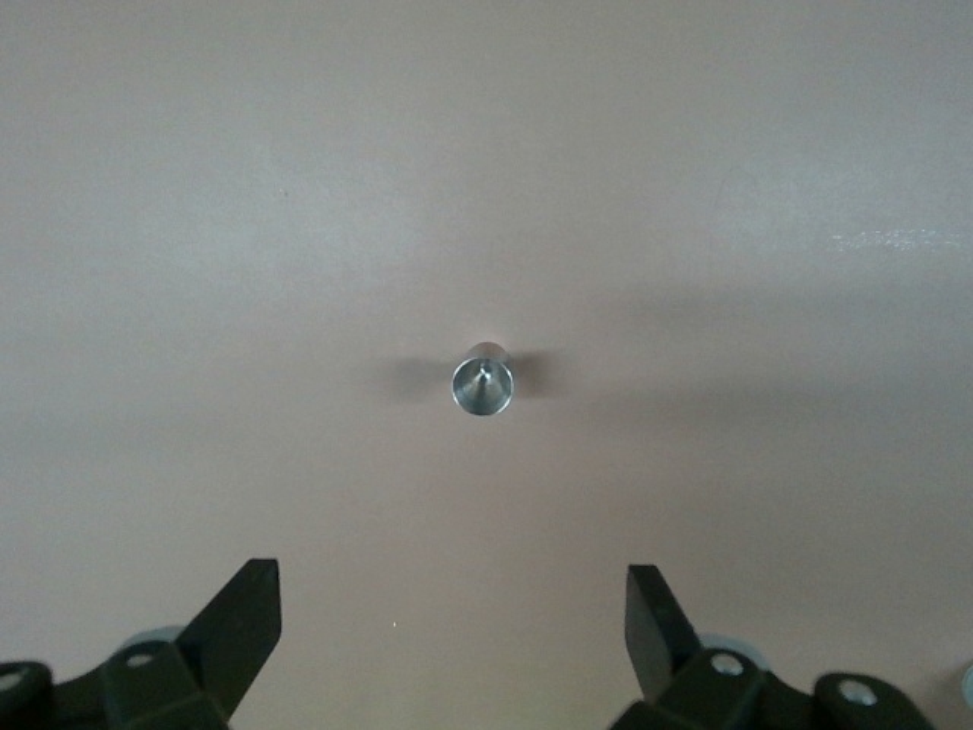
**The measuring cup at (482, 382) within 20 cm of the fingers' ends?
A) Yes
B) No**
B)

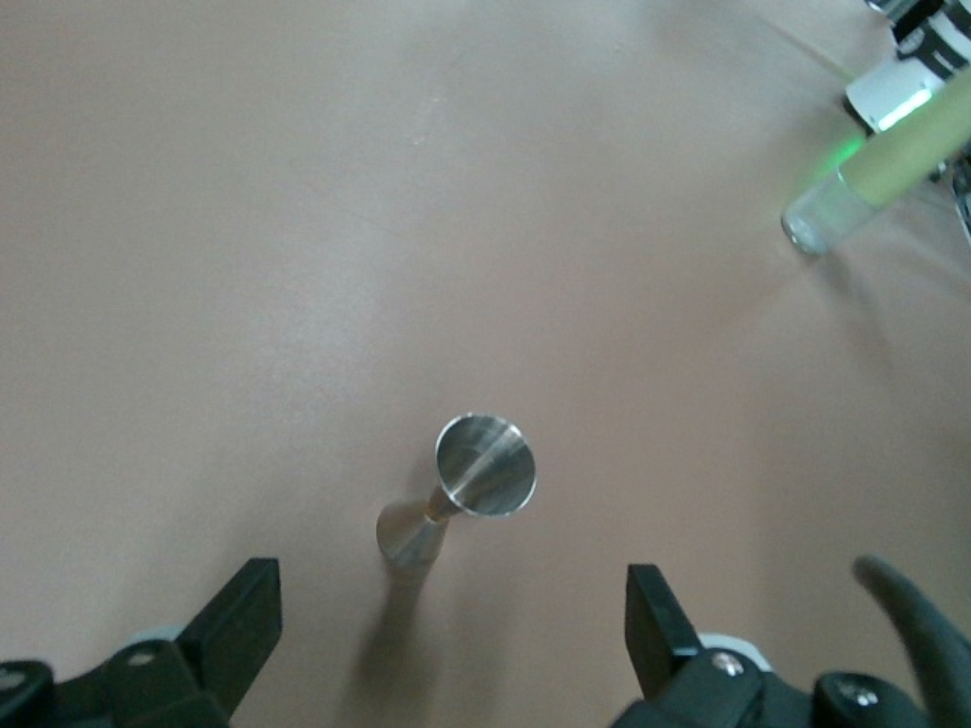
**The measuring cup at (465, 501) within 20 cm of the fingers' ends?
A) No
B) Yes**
B)

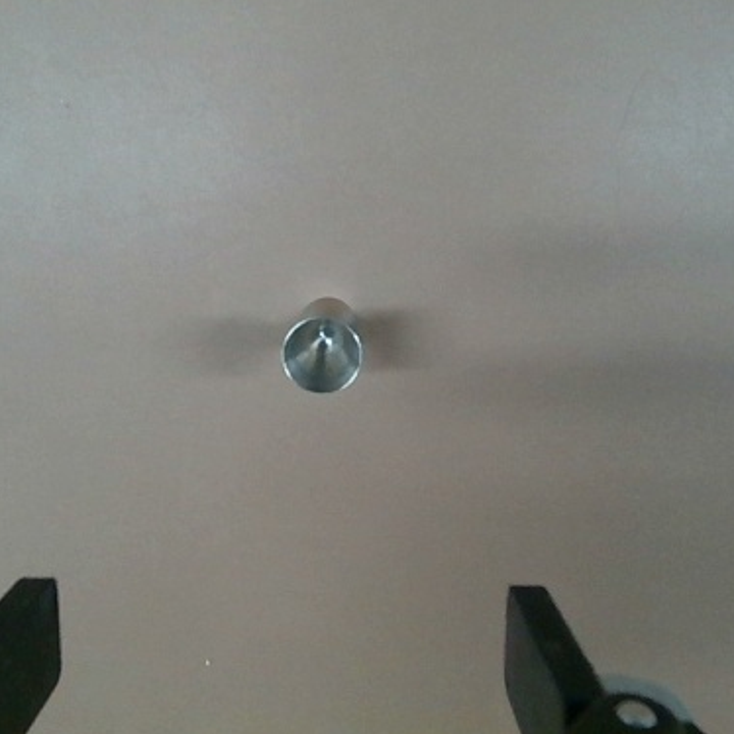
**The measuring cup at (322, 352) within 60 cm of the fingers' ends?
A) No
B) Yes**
B)

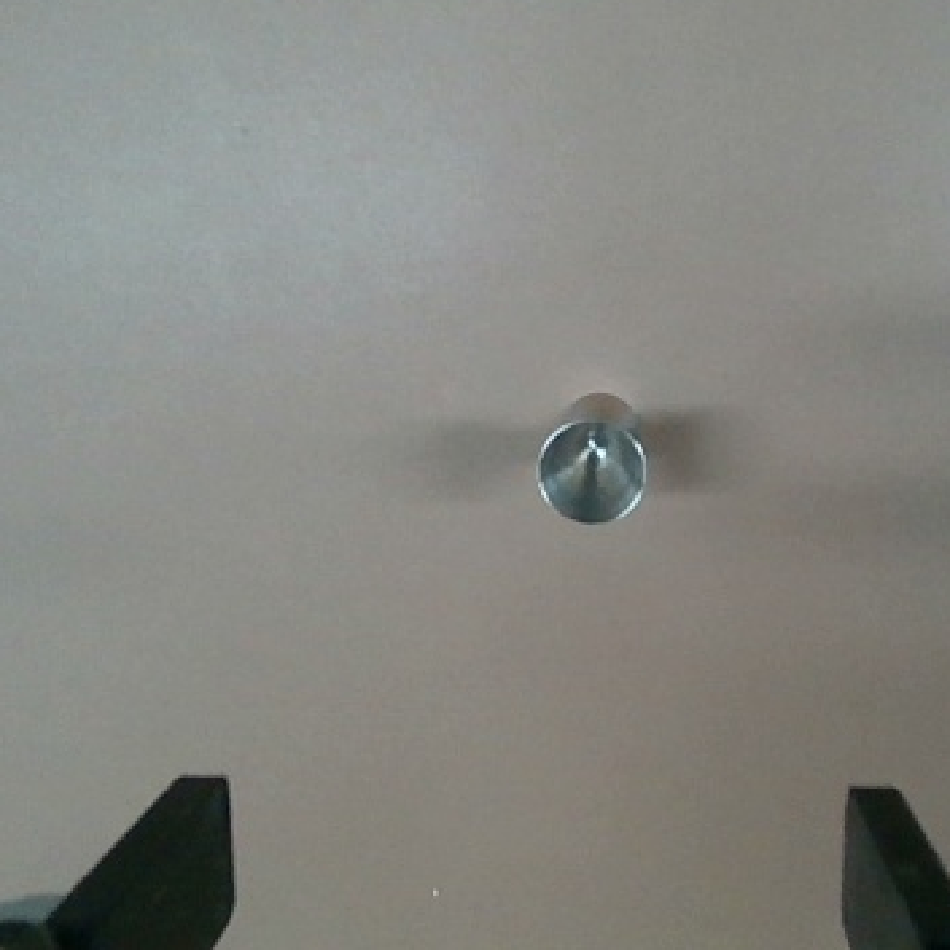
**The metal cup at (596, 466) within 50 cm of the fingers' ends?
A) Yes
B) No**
A)

